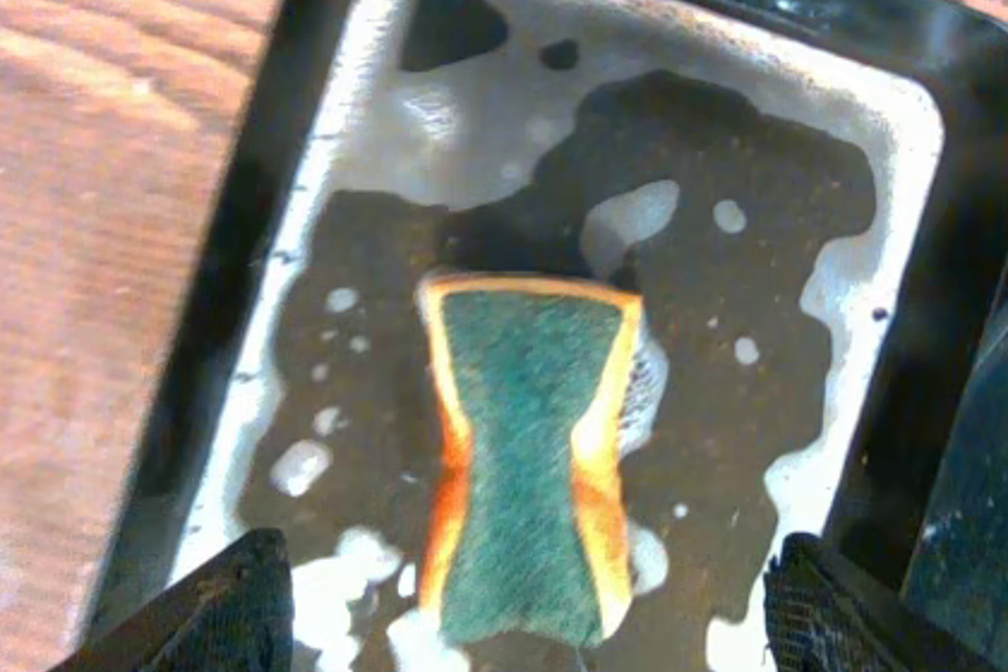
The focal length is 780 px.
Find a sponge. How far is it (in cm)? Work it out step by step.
Location: (534, 334)
Edge pixels: (530, 277), (530, 632)
Size in pixels = 632 - 277 = 355 px
Actual size ~ 8.9 cm
Distance from the camera = focal length * actual size / size in pixels = 780 * 8.9 / 355 = 19.6 cm
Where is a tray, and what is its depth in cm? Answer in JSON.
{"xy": [586, 90], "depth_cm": 22.1}
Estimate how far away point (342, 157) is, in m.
0.217
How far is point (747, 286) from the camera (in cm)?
22.4
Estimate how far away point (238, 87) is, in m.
0.220
